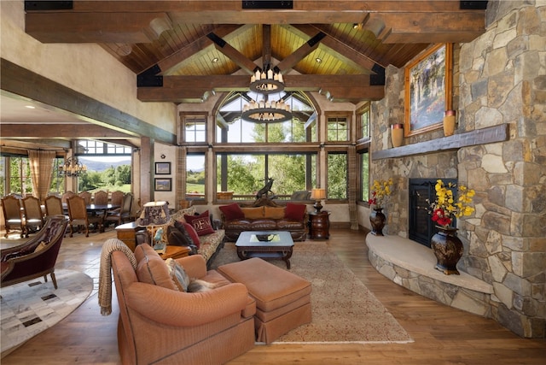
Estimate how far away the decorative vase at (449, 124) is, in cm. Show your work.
Edges: (449, 109), (449, 136)
Actual size: about 37.5 cm
Size in the image = 136 - 109 = 27 px
Focal length: about 250 px
Distance = focal length * actual size / size in the image = 250 * 37.5 / 27 = 347.2 cm
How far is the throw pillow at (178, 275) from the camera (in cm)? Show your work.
Edges: (166, 259), (187, 290)
Actual size: about 34.4 cm
Size in the image = sqrt((187 - 166)^2 + (290 - 259)^2) = 37 px
Distance = focal length * actual size / size in the image = 250 * 34.4 / 37 = 232.4 cm
